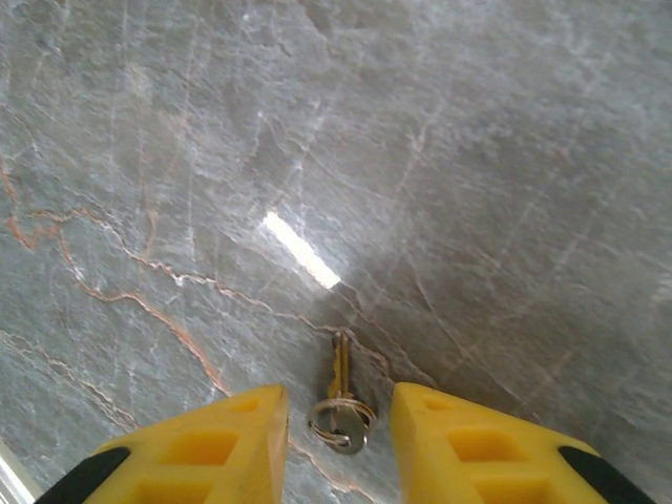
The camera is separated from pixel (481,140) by 8 centimeters.
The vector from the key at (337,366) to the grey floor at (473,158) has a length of 5 centimeters.
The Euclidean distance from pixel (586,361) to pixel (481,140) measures 5 centimeters.
